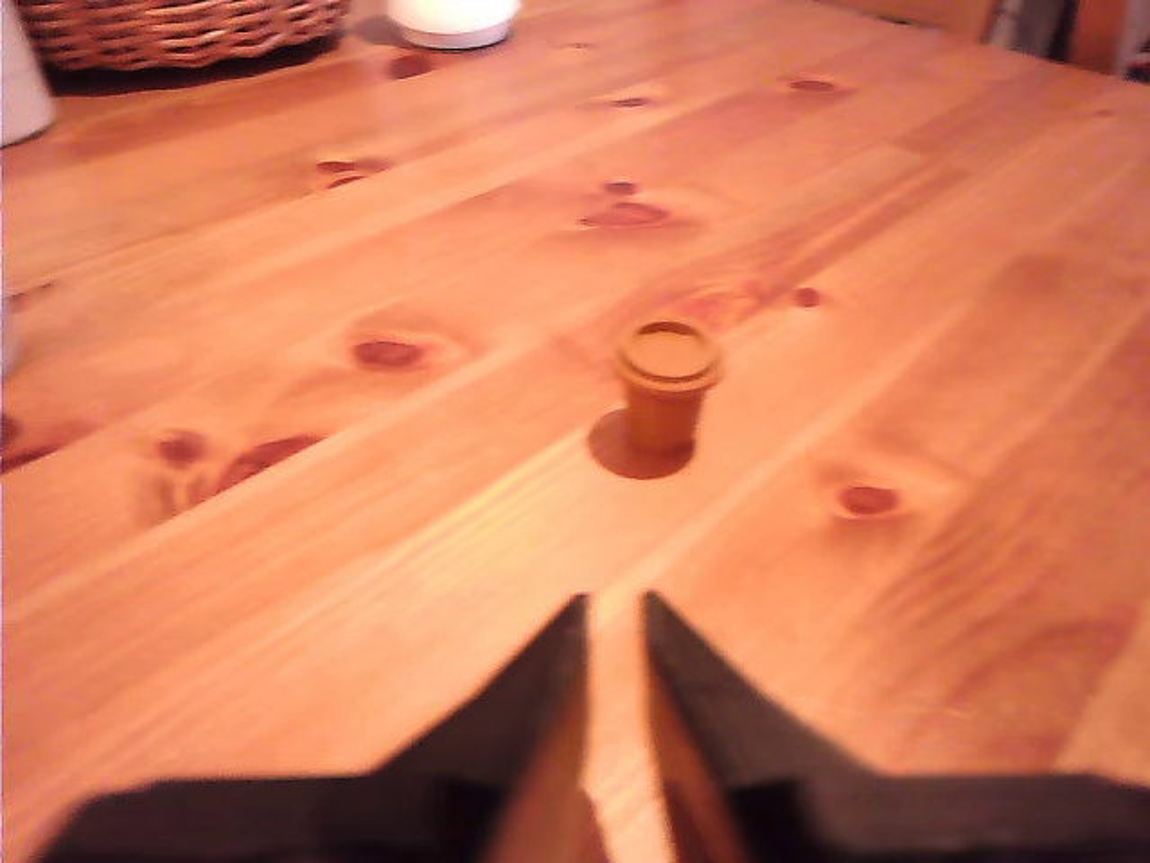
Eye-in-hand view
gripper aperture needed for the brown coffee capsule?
1.0 inches
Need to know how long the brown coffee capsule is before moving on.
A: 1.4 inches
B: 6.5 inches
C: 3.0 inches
A
